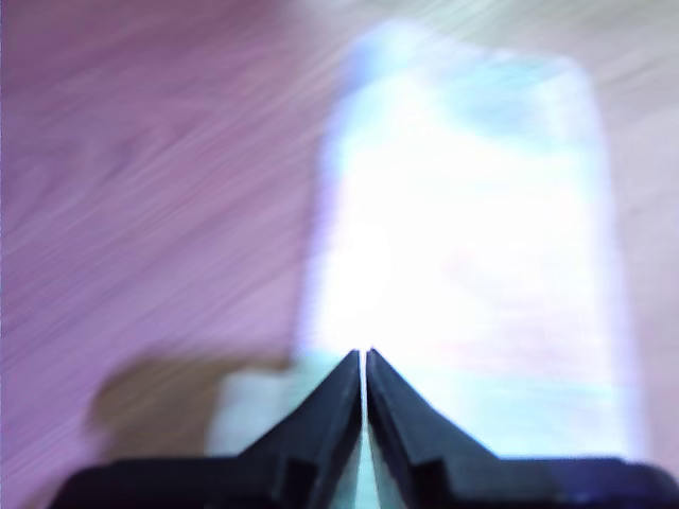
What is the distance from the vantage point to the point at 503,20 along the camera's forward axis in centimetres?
30.0

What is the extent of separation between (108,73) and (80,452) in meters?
0.18

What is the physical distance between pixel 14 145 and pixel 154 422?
5.76 inches

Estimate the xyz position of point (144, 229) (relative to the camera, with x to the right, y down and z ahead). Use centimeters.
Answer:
(-8.6, -1.3, 20.4)

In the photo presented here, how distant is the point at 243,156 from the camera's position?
0.23 meters

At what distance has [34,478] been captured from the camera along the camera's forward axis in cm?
15.4

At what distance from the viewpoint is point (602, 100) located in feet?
0.90

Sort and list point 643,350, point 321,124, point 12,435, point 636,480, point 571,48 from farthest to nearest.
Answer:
point 571,48 → point 321,124 → point 643,350 → point 12,435 → point 636,480

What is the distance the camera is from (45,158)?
216 millimetres

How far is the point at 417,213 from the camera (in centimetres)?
22.2

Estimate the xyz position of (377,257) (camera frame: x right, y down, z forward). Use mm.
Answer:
(13, -1, 209)

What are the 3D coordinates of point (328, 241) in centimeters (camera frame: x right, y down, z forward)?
(-0.8, -0.8, 21.0)

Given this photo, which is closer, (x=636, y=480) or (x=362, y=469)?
(x=636, y=480)

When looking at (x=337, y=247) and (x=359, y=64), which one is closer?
(x=337, y=247)

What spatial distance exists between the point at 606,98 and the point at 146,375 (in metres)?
0.28

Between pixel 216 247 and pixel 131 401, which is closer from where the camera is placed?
pixel 131 401

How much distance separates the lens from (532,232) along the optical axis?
0.734ft

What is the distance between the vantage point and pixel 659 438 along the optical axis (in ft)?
0.60

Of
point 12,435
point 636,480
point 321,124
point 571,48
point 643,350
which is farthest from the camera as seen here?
point 571,48

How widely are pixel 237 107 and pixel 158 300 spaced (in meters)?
0.11

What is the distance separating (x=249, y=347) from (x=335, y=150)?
10.7 centimetres

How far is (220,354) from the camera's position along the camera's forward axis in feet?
0.59

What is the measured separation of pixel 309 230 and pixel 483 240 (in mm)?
79
